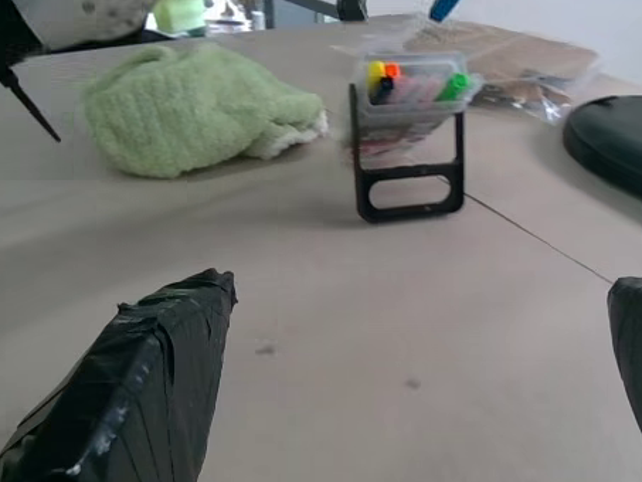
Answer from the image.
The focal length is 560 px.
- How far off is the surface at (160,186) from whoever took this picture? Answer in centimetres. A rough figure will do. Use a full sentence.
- The surface at (160,186) is at a depth of 39 cm.
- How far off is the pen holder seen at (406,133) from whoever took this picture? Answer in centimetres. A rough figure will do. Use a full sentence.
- The pen holder seen at (406,133) is at a depth of 34 cm.
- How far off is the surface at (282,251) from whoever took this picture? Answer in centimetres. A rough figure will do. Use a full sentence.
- The surface at (282,251) is at a depth of 33 cm.
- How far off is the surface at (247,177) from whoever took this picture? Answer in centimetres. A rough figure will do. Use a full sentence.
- The surface at (247,177) is at a depth of 40 cm.
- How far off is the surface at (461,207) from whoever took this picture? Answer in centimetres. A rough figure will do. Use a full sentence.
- The surface at (461,207) is at a depth of 36 cm.
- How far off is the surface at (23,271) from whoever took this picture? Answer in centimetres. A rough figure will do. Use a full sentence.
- The surface at (23,271) is at a depth of 32 cm.
